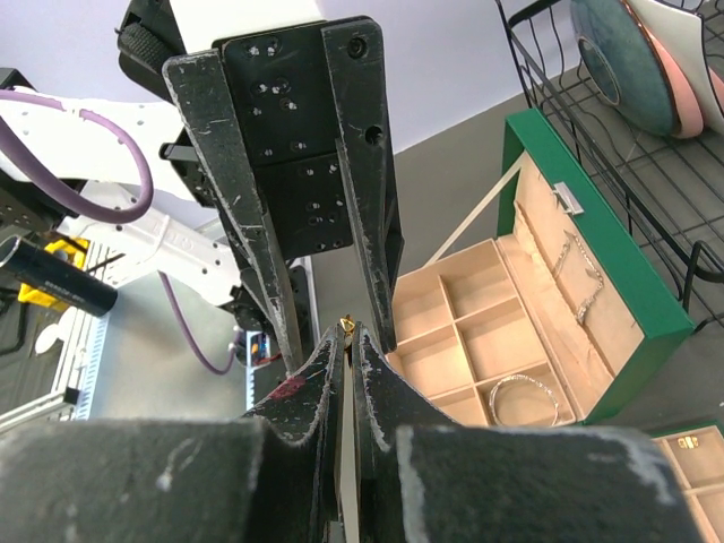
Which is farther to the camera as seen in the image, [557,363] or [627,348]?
[557,363]

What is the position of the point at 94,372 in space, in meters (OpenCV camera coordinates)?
(-0.506, 0.184, 0.831)

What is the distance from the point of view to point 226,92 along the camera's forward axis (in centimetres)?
15.3

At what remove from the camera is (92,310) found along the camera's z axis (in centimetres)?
89.1

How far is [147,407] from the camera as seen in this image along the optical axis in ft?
2.38

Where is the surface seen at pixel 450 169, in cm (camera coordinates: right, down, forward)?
(13.9, -16.6, 69.3)

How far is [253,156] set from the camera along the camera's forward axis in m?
0.18

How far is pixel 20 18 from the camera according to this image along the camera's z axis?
555mm

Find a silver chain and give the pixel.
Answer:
(584, 310)

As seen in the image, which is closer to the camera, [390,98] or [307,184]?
[307,184]

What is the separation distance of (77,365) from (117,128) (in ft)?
2.35

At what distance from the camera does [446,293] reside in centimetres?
56.5

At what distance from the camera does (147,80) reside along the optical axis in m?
0.25

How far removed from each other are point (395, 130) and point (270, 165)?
627 mm

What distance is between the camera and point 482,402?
19.08 inches

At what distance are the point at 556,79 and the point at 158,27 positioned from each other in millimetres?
644

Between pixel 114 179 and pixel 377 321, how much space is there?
0.984ft

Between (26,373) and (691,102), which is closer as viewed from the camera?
(691,102)
